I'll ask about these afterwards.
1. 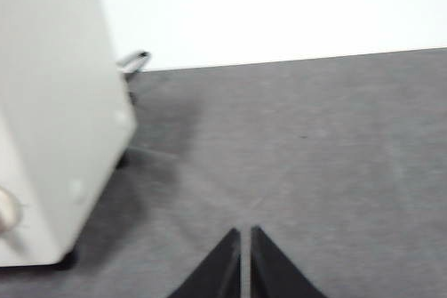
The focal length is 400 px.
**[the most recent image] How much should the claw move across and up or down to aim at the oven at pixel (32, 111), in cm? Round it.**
It needs 13 centimeters left and 0 centimeters up.

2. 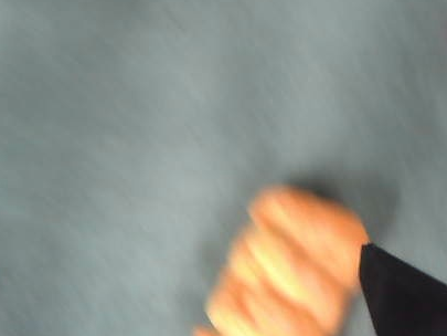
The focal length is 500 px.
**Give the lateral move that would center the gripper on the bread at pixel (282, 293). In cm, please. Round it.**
5 centimeters right or so.

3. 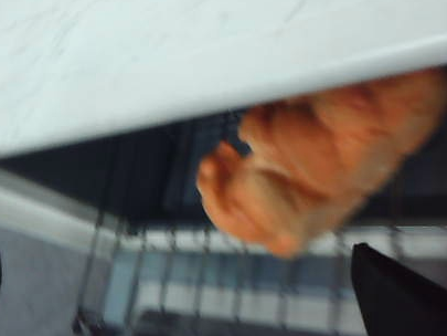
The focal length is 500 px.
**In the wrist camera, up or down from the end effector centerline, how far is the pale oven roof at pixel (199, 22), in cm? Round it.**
Shift 6 centimeters up to line up.

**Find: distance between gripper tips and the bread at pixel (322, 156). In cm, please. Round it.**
Looks like 7 centimeters.

